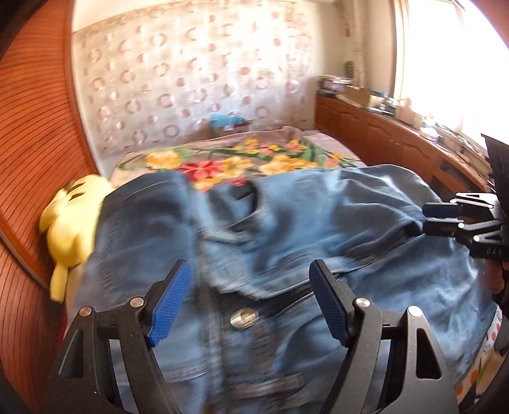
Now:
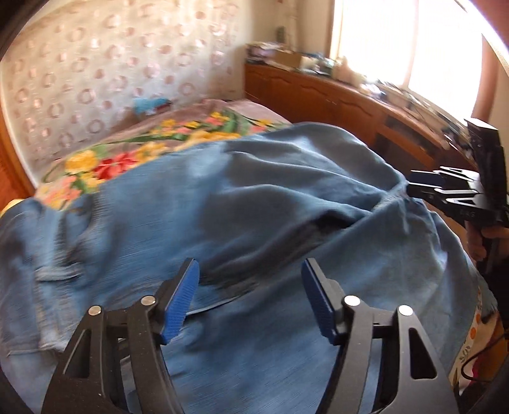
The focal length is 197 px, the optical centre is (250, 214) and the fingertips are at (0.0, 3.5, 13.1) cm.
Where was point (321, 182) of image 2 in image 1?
[404, 207]
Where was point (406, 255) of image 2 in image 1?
[450, 262]
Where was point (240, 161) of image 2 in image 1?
[353, 186]
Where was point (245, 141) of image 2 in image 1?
[352, 172]
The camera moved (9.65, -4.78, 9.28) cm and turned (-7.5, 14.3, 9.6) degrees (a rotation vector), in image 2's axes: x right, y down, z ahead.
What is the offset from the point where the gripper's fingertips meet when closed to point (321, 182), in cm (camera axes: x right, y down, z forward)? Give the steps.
Same point in image 1: (404, 207)
Lens distortion: too large to triangulate
Depth ≈ 20.5 cm
Right of the camera ≈ 7.8 cm
Down from the camera ≈ -3.5 cm
Offset = (right, down, depth) − fingertips = (7.8, -3.5, 20.5) − (0.0, 3.5, 13.1) = (7.8, -7.0, 7.4) cm
Would the fingertips close on that exact spot? no
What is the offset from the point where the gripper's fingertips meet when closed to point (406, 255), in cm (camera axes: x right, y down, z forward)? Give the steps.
Same point in image 1: (450, 262)
Lens distortion: large, but it mostly cancels out here
Corrected for the turn = (450, 262) rotated by (7.5, -14.3, -9.6) degrees = (370, 206)
Shift in y = 206 − 255 = -49 px
Pixels from centre = 206 − 214 = -8 px
Depth = (focal length × move down − pixels from centre × move ahead) ÷ shift = (197 × (-4.78) − (-8) × 9.28) ÷ (-49) = (-941.66 − (-74.24)) ÷ (-49) = -867.42 ÷ (-49) = 17.7 cm
Right of the camera ≈ 18.7 cm
Down from the camera ≈ 4.9 cm
Offset = (right, down, depth) − fingertips = (18.7, 4.9, 17.7) − (0.0, 3.5, 13.1) = (18.7, 1.4, 4.6) cm
Would the fingertips close on that exact spot? no
